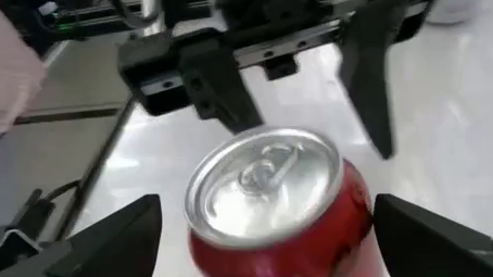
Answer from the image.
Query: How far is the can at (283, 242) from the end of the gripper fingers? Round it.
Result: Approximately 2 centimeters
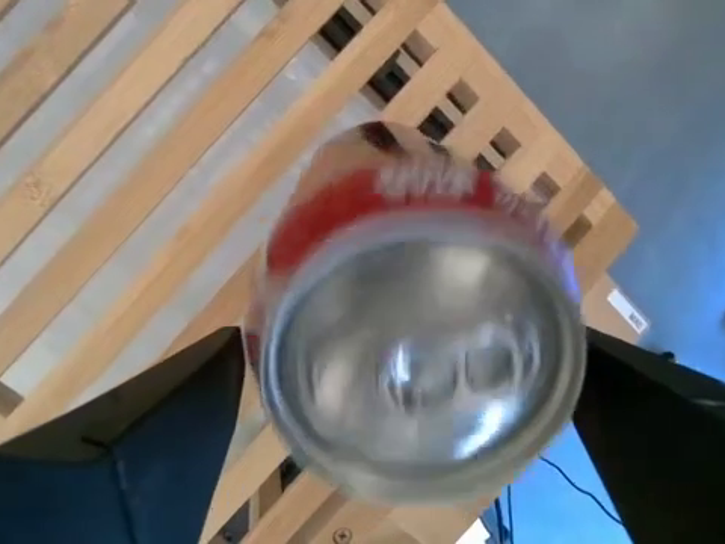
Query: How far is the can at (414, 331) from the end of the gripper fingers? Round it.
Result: Approximately 2 centimeters
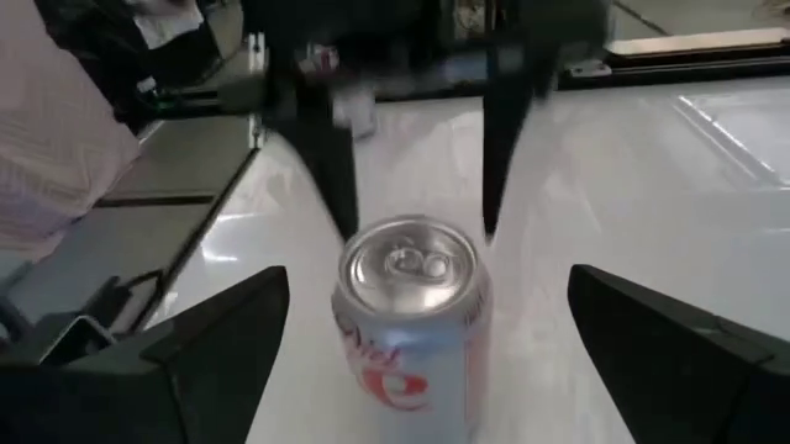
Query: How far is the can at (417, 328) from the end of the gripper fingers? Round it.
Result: Approximately 2 centimeters
